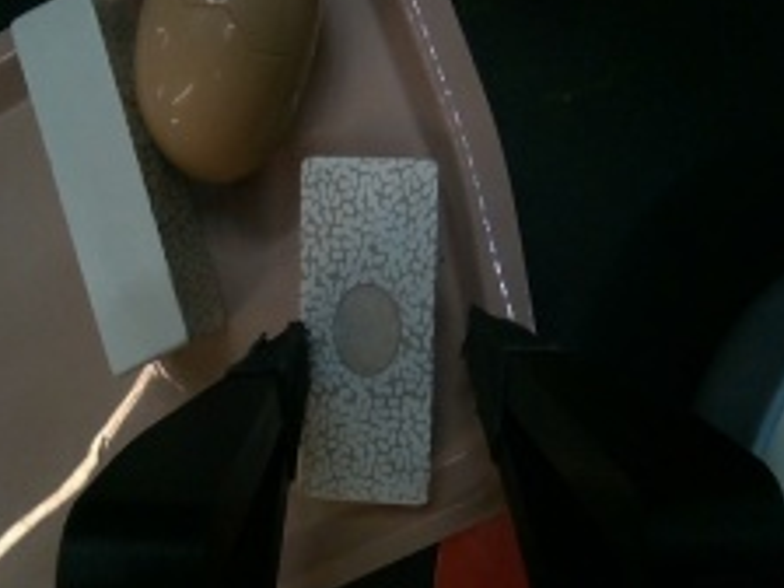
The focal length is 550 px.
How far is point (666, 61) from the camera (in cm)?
14.6
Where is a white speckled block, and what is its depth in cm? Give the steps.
Position in the image: (369, 225)
Opposite edges: (309, 330), (432, 330)
Apparent size = 432 - 309 = 123 px
Physical size ≈ 3.1 cm
Distance = focal length * physical size / apparent size = 550 * 3.1 / 123 = 13.9 cm
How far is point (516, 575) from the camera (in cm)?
15.6
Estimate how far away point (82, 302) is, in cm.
16.3
